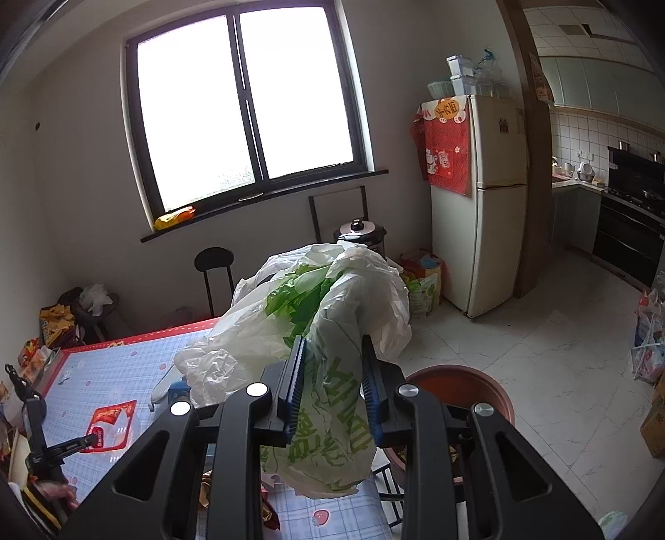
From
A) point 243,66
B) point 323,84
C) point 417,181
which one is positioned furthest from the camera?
point 417,181

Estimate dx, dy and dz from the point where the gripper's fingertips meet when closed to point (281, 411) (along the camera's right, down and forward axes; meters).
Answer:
(-0.016, 0.005, -0.060)

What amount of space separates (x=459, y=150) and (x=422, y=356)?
3.880 ft

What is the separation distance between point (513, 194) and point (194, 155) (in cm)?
192.6

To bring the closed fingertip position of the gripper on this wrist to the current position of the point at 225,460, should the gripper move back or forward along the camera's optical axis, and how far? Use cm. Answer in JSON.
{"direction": "back", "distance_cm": 8.4}

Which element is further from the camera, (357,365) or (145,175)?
(145,175)

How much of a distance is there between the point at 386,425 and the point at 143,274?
5.594 feet

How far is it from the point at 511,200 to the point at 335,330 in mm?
1587

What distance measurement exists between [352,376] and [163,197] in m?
1.662

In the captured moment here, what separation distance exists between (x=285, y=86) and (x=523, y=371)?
2.205 meters

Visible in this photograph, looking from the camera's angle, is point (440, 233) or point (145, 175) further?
point (440, 233)

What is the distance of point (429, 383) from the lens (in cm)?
47.8

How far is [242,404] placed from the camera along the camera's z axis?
6.6 cm

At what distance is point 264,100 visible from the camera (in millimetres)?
1263

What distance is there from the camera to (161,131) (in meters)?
1.107

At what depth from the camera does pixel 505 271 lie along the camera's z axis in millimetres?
1424

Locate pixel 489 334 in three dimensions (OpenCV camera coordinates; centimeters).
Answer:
(101.1, 36.8, 137.6)

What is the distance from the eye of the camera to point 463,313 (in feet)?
5.246

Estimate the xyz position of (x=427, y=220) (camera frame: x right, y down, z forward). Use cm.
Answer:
(71.8, -41.6, 179.2)

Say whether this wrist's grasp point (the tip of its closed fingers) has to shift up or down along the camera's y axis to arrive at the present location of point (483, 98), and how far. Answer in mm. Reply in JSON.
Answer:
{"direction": "up", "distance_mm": 929}

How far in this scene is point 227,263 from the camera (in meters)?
1.262

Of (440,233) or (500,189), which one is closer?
(500,189)

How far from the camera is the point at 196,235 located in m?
1.331

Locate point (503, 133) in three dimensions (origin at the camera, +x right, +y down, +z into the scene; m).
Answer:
(0.930, -0.768, 0.981)

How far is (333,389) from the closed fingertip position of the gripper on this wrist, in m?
0.031

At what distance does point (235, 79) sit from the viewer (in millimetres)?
1128

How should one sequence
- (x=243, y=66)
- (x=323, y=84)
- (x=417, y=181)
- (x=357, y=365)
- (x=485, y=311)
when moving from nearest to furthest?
(x=357, y=365) → (x=243, y=66) → (x=323, y=84) → (x=485, y=311) → (x=417, y=181)
